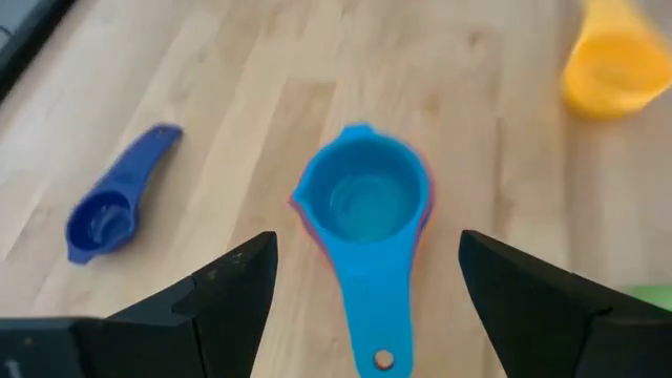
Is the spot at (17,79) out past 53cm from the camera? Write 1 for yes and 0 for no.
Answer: 0
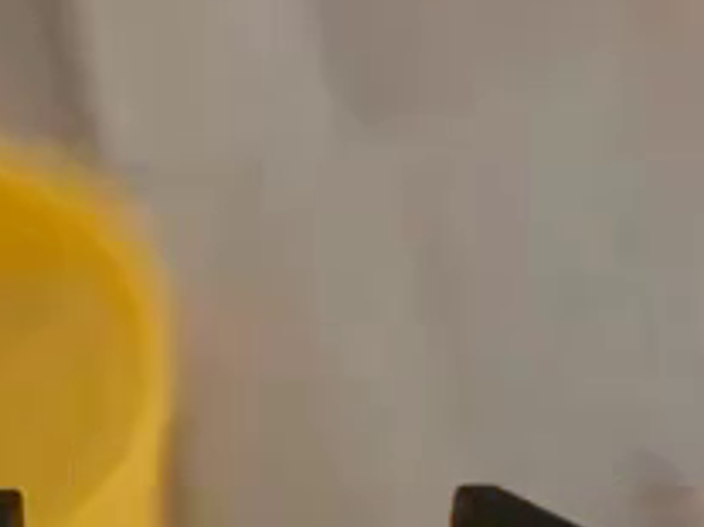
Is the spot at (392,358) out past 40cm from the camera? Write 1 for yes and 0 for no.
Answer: 0
